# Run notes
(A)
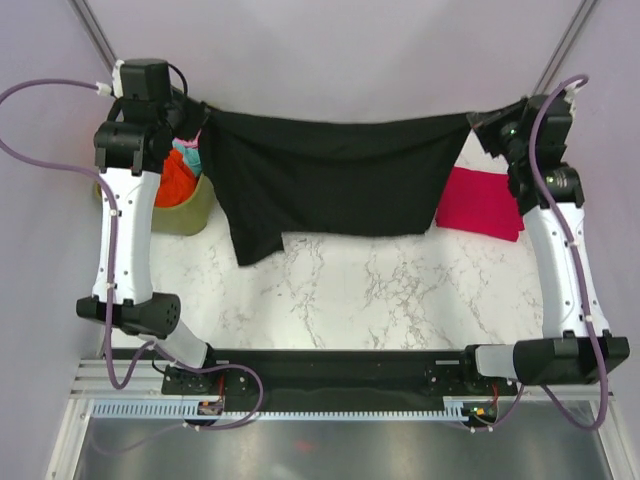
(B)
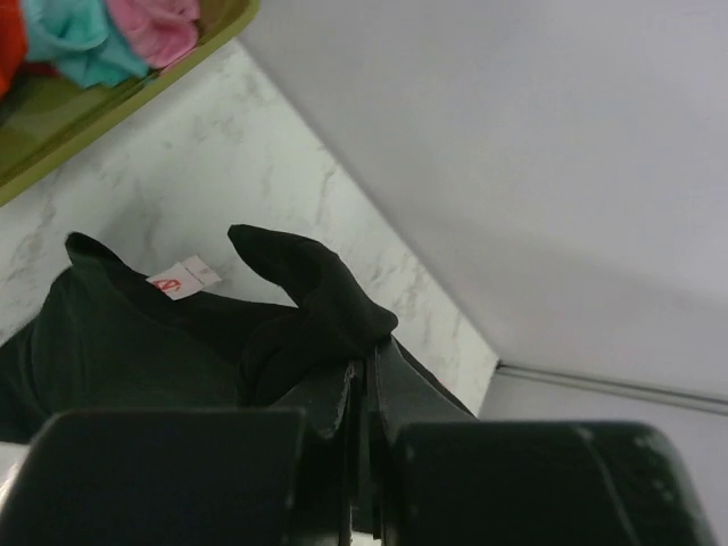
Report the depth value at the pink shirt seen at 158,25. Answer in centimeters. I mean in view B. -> About 40.4 centimeters.
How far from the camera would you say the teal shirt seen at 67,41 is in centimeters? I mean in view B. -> About 34.7 centimeters.
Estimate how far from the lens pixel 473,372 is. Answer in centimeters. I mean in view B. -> About 96.8 centimeters.
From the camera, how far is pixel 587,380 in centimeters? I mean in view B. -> About 93.5 centimeters.
